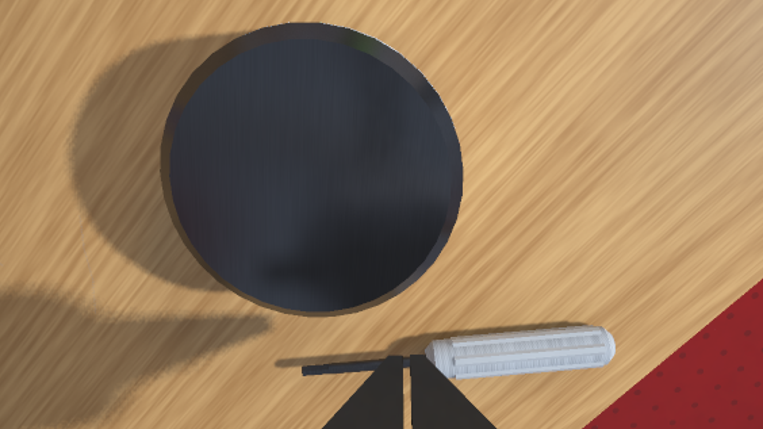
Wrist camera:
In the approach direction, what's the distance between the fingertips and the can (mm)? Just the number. 6
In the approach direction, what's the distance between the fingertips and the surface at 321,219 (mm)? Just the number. 6
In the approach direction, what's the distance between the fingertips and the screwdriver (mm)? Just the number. 28
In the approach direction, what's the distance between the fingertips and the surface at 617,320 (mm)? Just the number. 44
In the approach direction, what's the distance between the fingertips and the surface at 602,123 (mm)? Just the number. 44
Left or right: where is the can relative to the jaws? left
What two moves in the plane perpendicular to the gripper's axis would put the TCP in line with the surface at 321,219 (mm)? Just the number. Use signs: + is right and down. -24, -43
